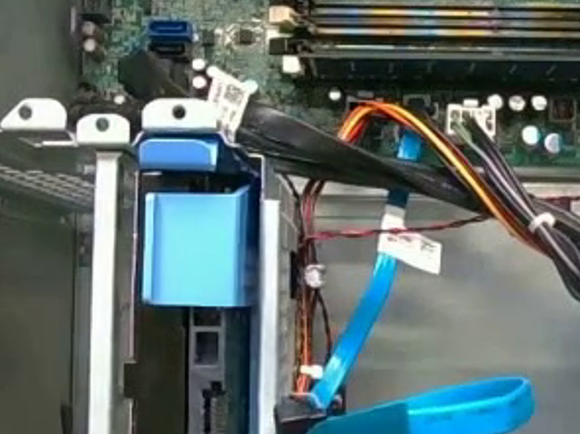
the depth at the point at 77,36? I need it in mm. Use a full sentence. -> The range from the camera to the point at 77,36 is 331 millimetres.
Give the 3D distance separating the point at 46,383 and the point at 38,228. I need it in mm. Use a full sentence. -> The point at 38,228 lies at a distance from the point at 46,383 of about 60 millimetres.
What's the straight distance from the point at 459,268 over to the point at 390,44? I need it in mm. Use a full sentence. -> The direct distance between the point at 459,268 and the point at 390,44 works out to 99 millimetres.
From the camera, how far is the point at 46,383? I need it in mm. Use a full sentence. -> In camera coordinates, the point at 46,383 has a depth of 307 millimetres.
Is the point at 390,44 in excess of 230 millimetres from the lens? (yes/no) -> yes
